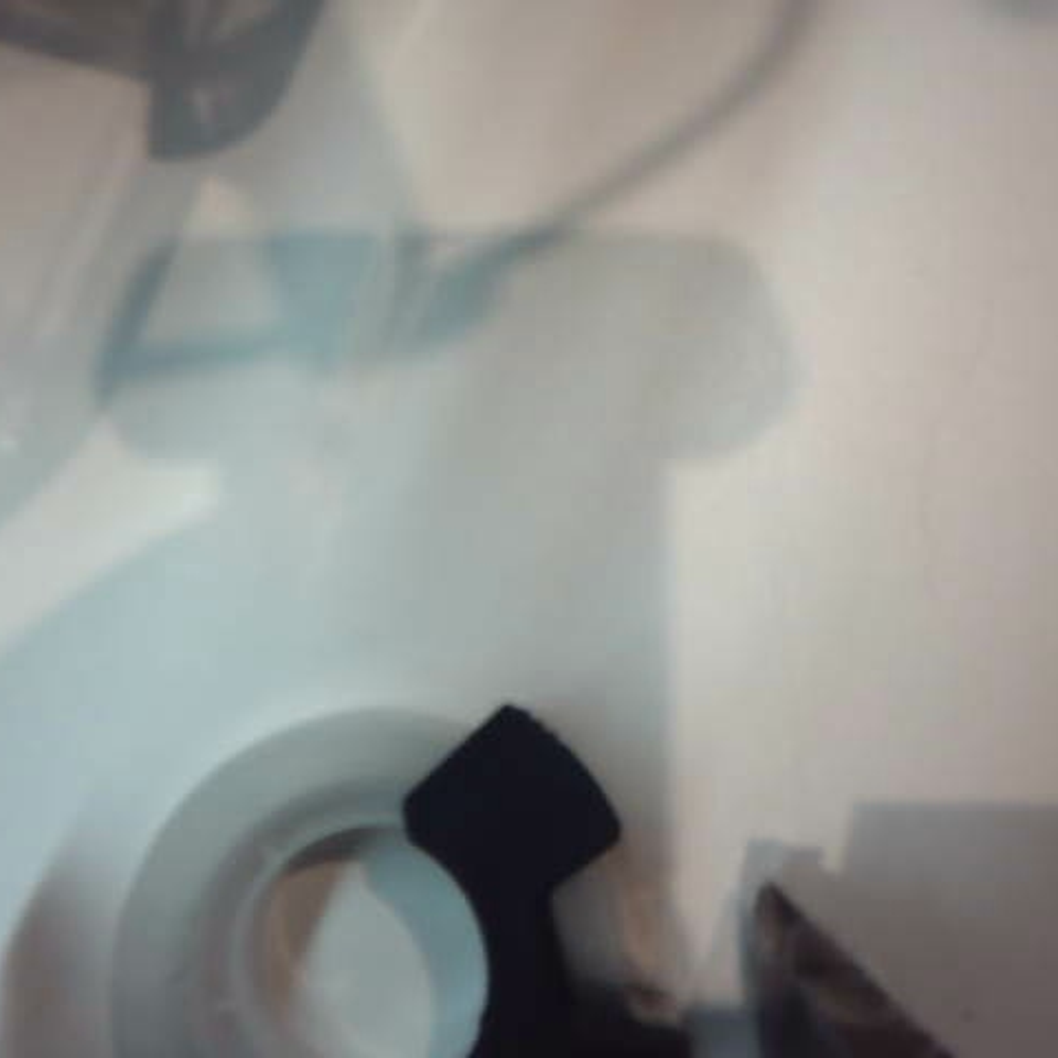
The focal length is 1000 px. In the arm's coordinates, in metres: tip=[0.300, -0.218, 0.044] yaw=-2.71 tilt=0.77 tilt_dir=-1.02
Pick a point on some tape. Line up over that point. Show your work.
Tape: at (331, 904)
Spot straight below the gripper: (377, 915)
Gap right in the image ≈ -0.005 m
Gap up in the image ≈ 0.001 m
Image right, in the arm's axes = (cos(yaw), sin(yaw)) = (cos(-2.71), sin(-2.71)) = (-0.908, -0.418)
Image up, in the arm's axes = (-sin(yaw), cos(yaw)) = (0.418, -0.908)
Move = gap right * image right + gap up * image up = -0.005 * (-0.908, -0.418) + 0.001 * (0.418, -0.908) = (0.005, 0.001) m
Target = tip + move = (0.300, -0.218) + (0.005, 0.001) = (0.305, -0.217) m
Distance to move = sqrt(0.005^2 + 0.001^2) = 0.005 m
Lined up to begin with (within 0.02 m)? 0.005 < 0.02, so yes
